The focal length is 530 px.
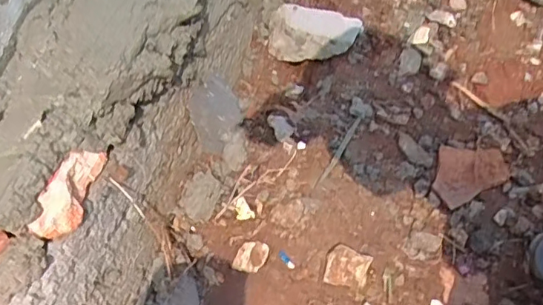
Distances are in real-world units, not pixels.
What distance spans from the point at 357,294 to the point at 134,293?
0.237 meters

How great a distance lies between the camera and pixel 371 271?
58.5 cm

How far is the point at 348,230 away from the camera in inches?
23.81

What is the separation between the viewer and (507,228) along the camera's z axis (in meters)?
0.621

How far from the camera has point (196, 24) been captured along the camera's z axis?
584mm

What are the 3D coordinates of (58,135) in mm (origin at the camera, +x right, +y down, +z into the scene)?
(-192, -16, 475)

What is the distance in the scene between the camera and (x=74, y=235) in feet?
1.525

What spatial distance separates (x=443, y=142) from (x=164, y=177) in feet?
1.152

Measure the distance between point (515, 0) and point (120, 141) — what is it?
0.578 m

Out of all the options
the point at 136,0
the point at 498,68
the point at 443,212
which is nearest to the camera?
the point at 136,0

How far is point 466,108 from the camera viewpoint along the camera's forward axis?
0.703 m

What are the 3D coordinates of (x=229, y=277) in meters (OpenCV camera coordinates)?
(-0.047, 0.140, 0.588)

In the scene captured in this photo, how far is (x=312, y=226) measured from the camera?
0.593 m

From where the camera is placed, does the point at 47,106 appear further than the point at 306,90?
No

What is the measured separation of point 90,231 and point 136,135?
0.106m

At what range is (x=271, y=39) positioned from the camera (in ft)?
2.564

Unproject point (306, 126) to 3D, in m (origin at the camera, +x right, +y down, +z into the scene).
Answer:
(0.045, -0.033, 0.667)

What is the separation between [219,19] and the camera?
27.02 inches

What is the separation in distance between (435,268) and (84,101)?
41.3cm

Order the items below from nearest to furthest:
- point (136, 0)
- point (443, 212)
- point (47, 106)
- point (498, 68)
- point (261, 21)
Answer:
point (47, 106) < point (136, 0) < point (443, 212) < point (498, 68) < point (261, 21)

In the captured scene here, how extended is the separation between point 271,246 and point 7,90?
312mm

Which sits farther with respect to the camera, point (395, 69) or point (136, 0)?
point (395, 69)

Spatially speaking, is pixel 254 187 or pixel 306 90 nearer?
pixel 254 187
